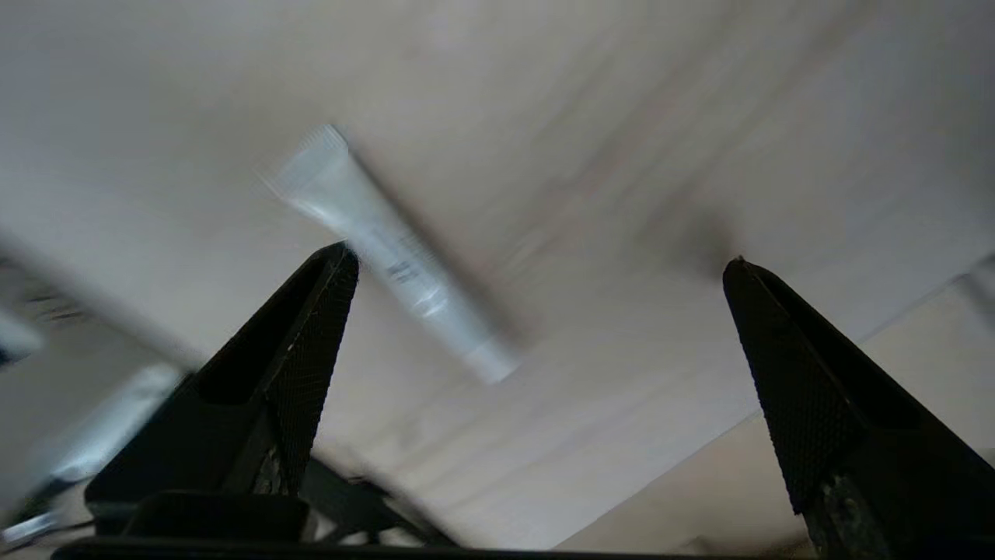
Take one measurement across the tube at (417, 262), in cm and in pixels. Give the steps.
True size ≈ 7.4 cm
Edges: (296, 151), (517, 354)
Size in the image = √((517 - 296)² + (354 - 151)²) = 300 px
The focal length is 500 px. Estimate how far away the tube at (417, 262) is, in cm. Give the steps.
Depth = focal length · true size / size in the image = 500 · 7.4 / 300 = 12.3 cm
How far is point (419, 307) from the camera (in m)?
0.130
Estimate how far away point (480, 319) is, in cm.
13.2
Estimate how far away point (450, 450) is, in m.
0.150
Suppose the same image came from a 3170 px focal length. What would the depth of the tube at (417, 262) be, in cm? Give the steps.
Depth = focal length · true size / size in the image = 3170 · 7.4 / 300 = 78.2 cm
